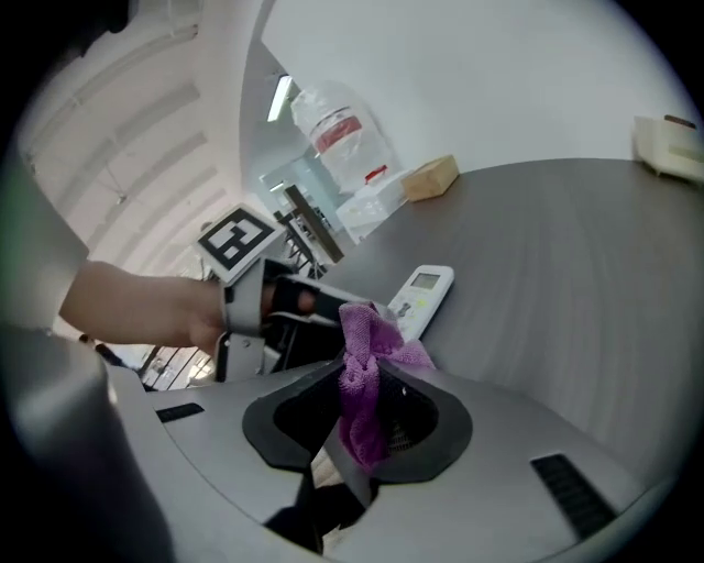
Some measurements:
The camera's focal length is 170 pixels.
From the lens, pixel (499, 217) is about 8.5 in away.
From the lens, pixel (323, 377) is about 3.1 in away.
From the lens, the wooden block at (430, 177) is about 15.7 in away.
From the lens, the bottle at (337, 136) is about 18.4 in away.
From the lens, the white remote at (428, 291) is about 6.8 in away.
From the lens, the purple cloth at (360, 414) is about 3.6 in away.
